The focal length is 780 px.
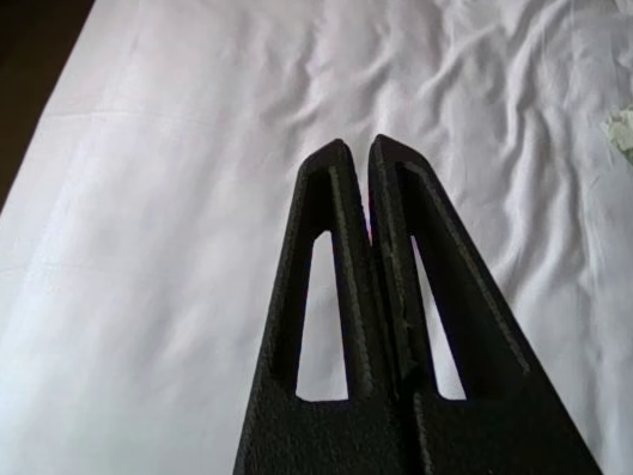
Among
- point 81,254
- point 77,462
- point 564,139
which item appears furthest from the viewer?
point 564,139

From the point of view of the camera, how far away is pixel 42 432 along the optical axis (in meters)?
0.512

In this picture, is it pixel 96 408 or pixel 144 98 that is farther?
pixel 144 98

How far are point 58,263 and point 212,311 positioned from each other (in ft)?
0.417

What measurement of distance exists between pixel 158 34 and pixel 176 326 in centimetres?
32.3

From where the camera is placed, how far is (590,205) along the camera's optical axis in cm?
67.6

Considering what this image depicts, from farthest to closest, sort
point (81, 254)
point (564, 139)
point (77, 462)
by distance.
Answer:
1. point (564, 139)
2. point (81, 254)
3. point (77, 462)

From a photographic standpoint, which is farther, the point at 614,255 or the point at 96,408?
the point at 614,255

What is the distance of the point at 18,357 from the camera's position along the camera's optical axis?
54.4 cm

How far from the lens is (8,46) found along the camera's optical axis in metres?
1.514

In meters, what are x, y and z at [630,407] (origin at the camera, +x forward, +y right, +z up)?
(0.573, 0.227, -0.123)

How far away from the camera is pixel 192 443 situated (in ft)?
1.723

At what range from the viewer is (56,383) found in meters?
0.535

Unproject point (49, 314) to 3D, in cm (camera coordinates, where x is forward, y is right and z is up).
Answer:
(56.7, -19.9, -5.7)

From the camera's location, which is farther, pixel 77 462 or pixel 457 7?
pixel 457 7

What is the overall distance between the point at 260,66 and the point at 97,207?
0.711 ft

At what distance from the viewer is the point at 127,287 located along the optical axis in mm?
587

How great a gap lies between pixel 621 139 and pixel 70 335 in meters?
0.514

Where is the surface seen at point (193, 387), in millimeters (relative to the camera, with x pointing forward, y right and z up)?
(548, -88, -105)

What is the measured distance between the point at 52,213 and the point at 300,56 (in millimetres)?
284

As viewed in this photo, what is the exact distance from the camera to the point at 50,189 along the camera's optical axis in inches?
24.77

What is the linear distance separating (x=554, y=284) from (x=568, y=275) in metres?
0.016

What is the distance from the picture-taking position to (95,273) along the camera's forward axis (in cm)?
59.0
